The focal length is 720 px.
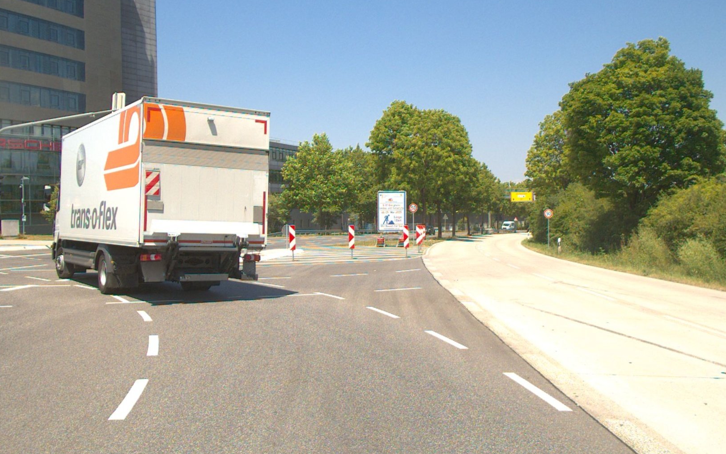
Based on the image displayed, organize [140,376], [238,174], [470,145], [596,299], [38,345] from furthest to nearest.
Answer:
[470,145], [596,299], [238,174], [38,345], [140,376]

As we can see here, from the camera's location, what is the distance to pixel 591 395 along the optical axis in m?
6.59

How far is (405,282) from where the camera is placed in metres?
19.3

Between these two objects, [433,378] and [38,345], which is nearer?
[433,378]

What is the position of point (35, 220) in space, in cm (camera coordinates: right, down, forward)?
(-3020, -54, 6601)

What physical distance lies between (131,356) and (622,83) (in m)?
36.6

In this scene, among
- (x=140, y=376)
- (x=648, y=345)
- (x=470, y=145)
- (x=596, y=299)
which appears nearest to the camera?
(x=140, y=376)

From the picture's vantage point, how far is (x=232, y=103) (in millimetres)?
13448

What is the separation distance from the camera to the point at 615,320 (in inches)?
475

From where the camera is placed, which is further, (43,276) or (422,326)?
(43,276)

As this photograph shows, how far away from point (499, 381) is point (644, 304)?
28.9 ft

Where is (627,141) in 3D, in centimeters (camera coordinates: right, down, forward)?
(1403, -432, 3849)

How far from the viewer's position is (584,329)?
1091 cm

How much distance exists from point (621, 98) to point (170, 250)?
105 feet

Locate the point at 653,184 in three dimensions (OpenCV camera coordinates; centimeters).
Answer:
(1618, -226, 4059)

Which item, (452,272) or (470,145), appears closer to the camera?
(452,272)

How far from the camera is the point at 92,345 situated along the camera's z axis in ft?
29.3

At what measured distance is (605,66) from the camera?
42740 millimetres

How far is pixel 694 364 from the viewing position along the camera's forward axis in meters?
8.31

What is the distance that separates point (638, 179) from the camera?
1502 inches

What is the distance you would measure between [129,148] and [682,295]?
41.5 feet

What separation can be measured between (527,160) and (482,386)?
6401cm

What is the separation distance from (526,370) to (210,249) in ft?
24.3
